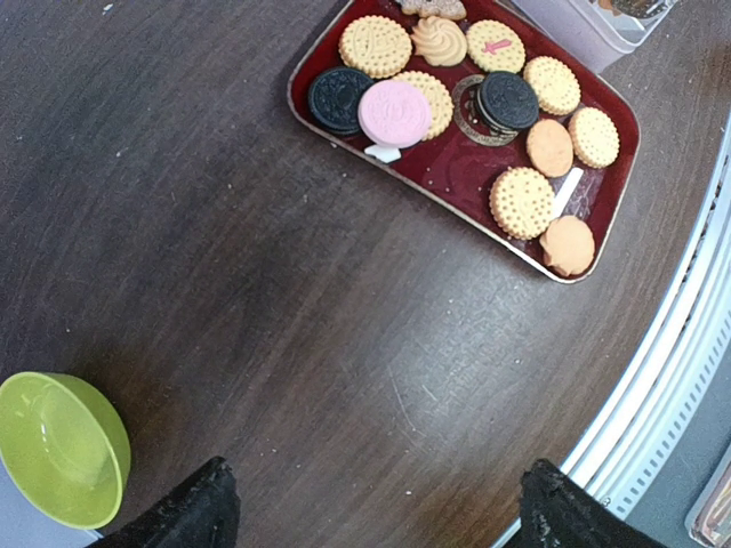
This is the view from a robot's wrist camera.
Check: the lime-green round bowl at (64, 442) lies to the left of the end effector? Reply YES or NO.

YES.

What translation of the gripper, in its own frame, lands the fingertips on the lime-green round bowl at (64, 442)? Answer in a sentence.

You'd move 233 mm left, 103 mm down and 73 mm forward.

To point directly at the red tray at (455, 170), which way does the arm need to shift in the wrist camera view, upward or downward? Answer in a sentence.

I'd say up.

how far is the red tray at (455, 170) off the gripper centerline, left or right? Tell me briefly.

Should be 49 mm right.

